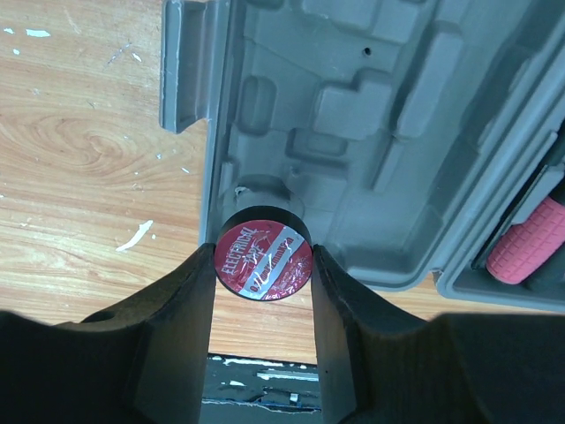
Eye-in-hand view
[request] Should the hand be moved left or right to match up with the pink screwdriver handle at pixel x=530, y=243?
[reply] Pretty sure it's right.
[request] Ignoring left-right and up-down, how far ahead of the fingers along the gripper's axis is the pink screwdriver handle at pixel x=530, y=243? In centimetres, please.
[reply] 1.8 cm.
